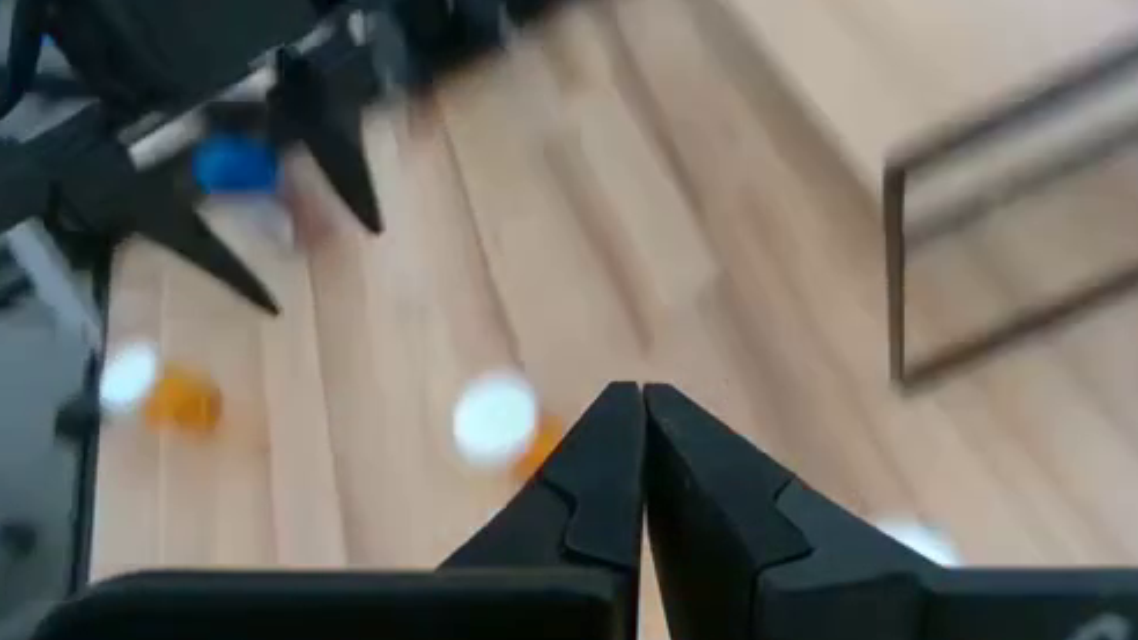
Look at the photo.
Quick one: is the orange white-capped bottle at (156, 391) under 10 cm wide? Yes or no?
yes
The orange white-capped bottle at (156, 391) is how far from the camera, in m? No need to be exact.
I'd estimate 0.49 m.
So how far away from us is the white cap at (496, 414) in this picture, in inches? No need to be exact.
The camera is 15 in from the white cap at (496, 414).
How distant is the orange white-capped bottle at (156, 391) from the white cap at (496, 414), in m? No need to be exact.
It's about 0.26 m.
